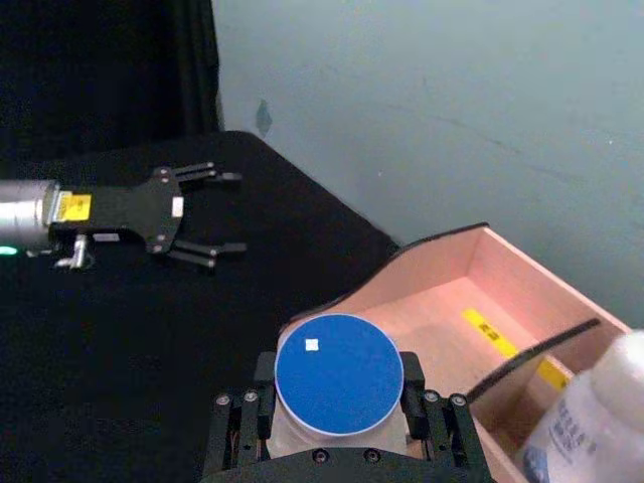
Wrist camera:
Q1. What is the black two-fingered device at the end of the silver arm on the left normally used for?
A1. gripping and picking up objects

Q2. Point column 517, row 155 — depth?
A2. 35.9 centimeters

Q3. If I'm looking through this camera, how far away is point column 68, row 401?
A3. 32.7 centimeters

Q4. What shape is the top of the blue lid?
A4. round

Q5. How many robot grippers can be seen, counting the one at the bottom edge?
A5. There are two robot grippers.

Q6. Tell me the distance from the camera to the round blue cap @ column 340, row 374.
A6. 14.0 centimeters

